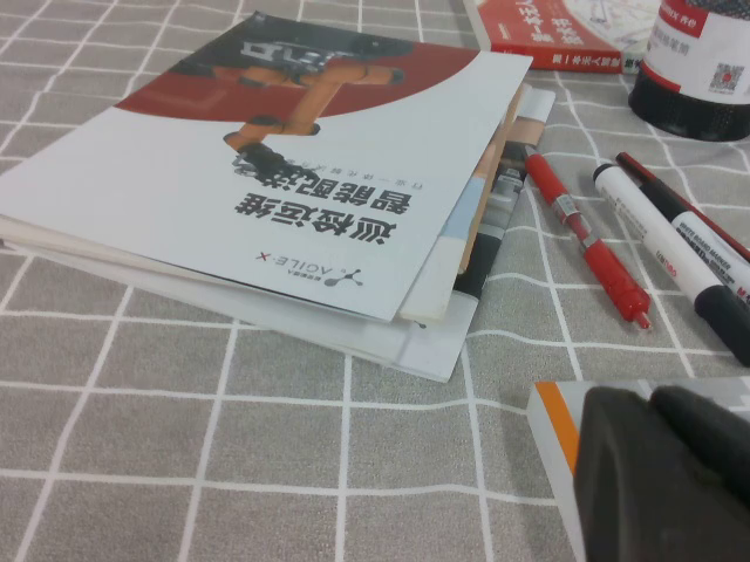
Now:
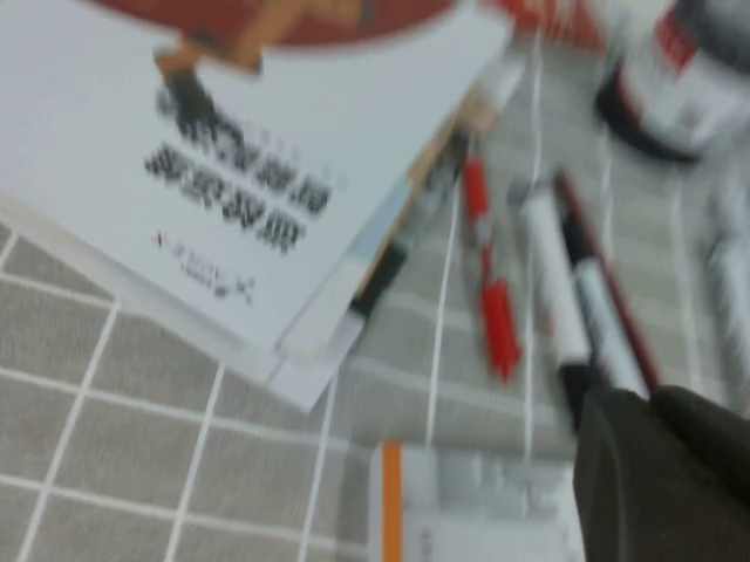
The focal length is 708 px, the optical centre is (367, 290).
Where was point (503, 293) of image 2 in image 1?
[607, 250]
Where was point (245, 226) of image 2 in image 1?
[338, 234]
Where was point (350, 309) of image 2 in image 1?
[459, 289]
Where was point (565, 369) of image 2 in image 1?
[702, 301]
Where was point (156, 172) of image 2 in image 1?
[247, 214]
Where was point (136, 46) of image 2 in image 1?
[204, 136]
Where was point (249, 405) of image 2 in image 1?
[384, 384]
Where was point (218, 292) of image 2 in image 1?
[328, 283]
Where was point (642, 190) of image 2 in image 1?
[709, 160]
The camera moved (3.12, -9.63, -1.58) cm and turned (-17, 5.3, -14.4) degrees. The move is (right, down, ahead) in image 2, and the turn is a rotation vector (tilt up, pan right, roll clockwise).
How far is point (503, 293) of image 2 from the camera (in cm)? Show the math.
In image 1: (607, 250)
Lens distortion: small
Without the rotation = (607, 250) rotated by (17, -5.3, 14.4) degrees = (575, 92)
Disparity in y = 92 - 293 = -201 px
Pixels from centre = 92 - 290 = -198 px
Depth = (focal length × move down - pixels from centre × move ahead) / disparity = (708 × (-9.63) - (-198) × (-1.58)) / (-201) = (-6818.04 - 312.84) / (-201) = -7130.88 / (-201) = 35.5 cm
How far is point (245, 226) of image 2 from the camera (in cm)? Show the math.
In image 1: (338, 234)
Lens distortion: small
Without the rotation = (338, 234) rotated by (17, -5.3, 14.4) degrees = (312, -3)
Disparity in y = -3 - 226 = -229 px
Pixels from centre = -3 - 290 = -293 px
Depth = (focal length × move down - pixels from centre × move ahead) / disparity = (708 × (-9.63) - (-293) × (-1.58)) / (-229) = (-6818.04 - 462.94) / (-229) = -7280.98 / (-229) = 31.8 cm
